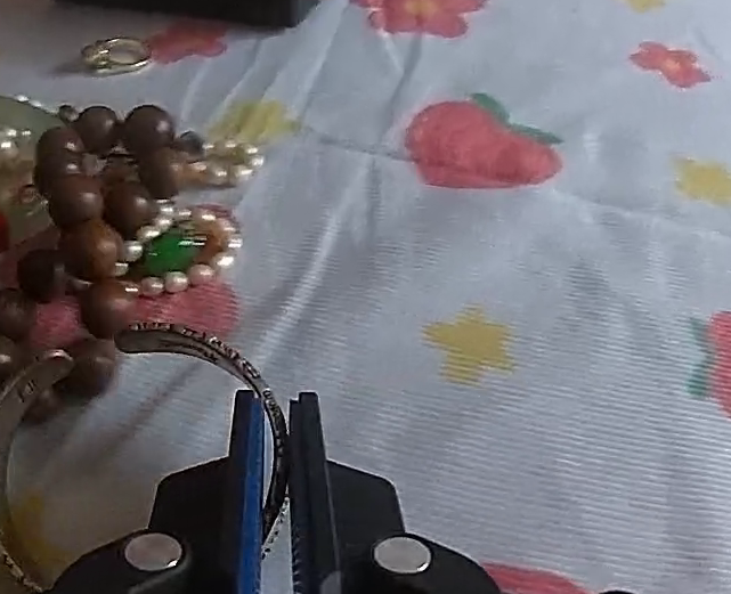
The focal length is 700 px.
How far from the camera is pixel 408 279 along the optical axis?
0.573 ft

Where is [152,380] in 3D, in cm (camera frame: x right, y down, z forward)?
(-4.7, 1.9, 15.1)

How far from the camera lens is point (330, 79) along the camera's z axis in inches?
9.31

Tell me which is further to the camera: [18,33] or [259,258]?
[18,33]

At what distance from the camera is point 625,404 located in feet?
0.500

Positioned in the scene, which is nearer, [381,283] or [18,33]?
[381,283]

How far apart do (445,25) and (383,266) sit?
0.453 feet

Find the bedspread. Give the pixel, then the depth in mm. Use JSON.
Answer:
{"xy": [677, 270], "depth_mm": 180}

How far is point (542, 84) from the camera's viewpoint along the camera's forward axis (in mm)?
239

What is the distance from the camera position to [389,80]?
9.33 inches

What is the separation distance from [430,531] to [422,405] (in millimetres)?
30

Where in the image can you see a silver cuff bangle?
(1, 464)

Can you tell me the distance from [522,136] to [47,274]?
14.8 centimetres

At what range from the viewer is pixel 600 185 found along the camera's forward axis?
0.203 metres

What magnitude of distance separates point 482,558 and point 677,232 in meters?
0.115

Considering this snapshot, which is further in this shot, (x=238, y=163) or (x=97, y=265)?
(x=238, y=163)

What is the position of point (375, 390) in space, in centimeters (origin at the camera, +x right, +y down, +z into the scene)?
(0.2, 2.0, 15.3)

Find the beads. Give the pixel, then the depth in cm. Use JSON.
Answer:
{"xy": [84, 202], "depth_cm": 15.0}

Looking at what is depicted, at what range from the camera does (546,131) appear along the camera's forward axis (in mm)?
219

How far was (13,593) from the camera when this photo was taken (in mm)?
115
